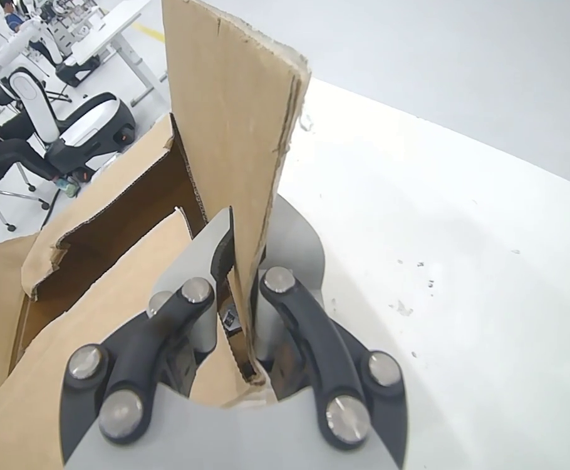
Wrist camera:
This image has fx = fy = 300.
point (391, 250) compared to point (510, 439), nearer ... Point (510, 439)
camera range to point (135, 84) ... 2479 millimetres
far object point (389, 246) vs point (522, 345) ... Point (389, 246)
point (213, 243) distance from lens ... 103 millimetres
distance from point (522, 345) to point (292, 388) ... 251 millimetres
lens-to-point (292, 388) distance ... 79 millimetres
